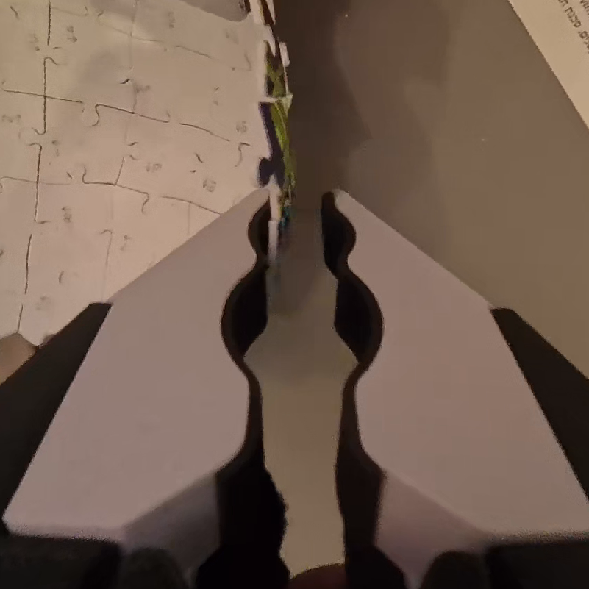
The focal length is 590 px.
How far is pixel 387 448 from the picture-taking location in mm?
74

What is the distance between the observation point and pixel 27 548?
6.4 centimetres

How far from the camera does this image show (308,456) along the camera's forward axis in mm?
227

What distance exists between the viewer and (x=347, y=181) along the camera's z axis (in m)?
0.174
